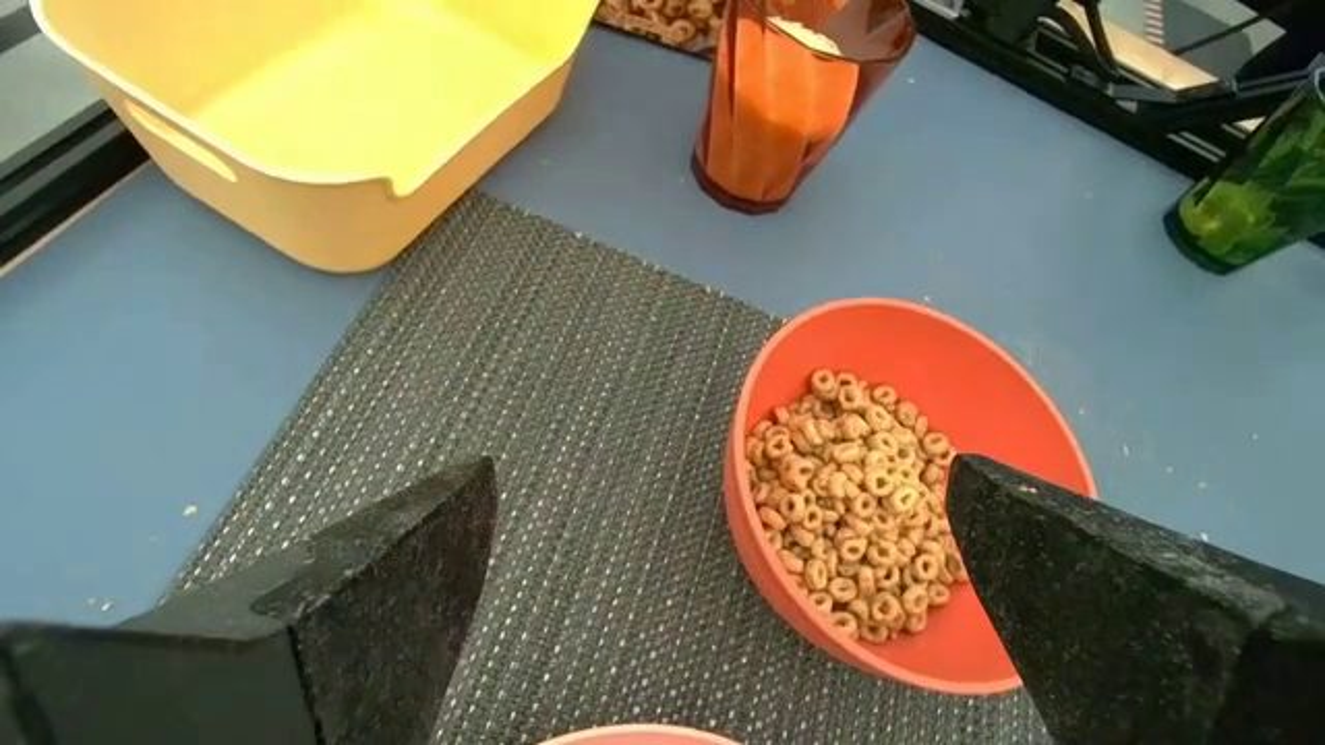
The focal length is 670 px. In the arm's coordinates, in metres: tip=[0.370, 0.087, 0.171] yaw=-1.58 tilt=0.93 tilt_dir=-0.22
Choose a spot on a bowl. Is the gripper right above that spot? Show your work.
Bowl: pixel (891, 508)
Going straight down, the gripper lands at: (578, 663)
Offset right in the image ≈ 0.112 m
Offset up in the image ≈ 0.054 m
Image right, in the arm's axes = (cos(yaw), sin(yaw)) = (cos(-1.58), sin(-1.58)) = (-0.009, -1.000)
Image up, in the arm's axes = (-sin(yaw), cos(yaw)) = (1.000, -0.009)
Move = offset right * image right + offset up * image up = 0.112 * (-0.009, -1.000) + 0.054 * (1.000, -0.009) = (0.053, -0.112) m
New position = tip + move = (0.370, 0.087) + (0.053, -0.112) = (0.423, -0.025) m
Length of the move = sqrt(0.053^2 + (-0.112)^2) = 0.124 m
Lined up (within 0.02 m)? 0.124 >= 0.02, so no
